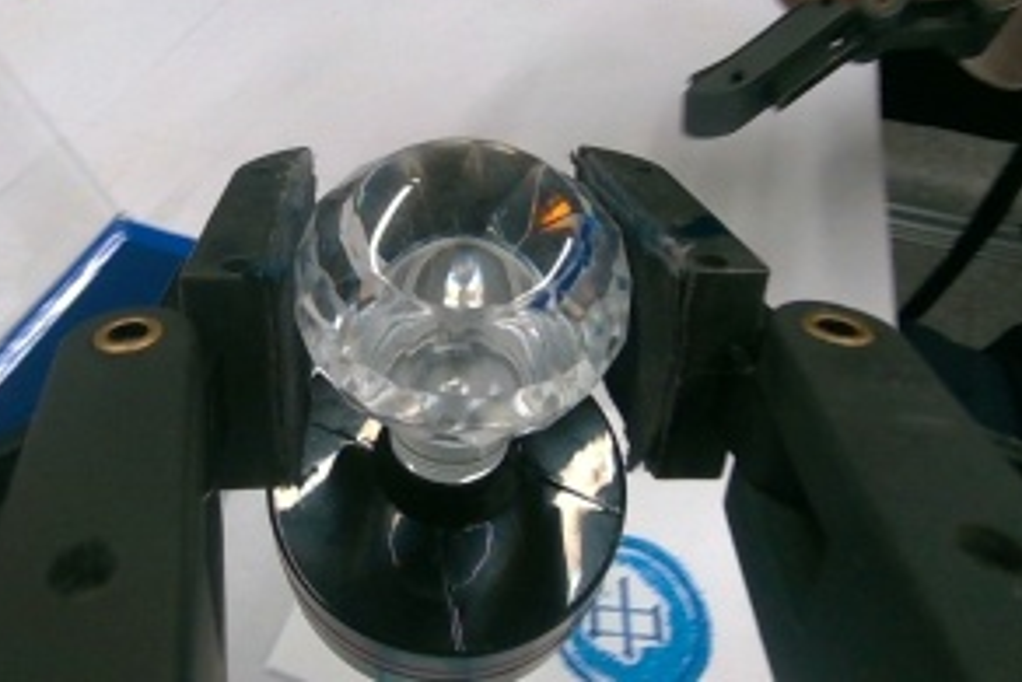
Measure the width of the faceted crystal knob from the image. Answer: around 0.039 m
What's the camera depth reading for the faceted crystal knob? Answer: around 0.091 m
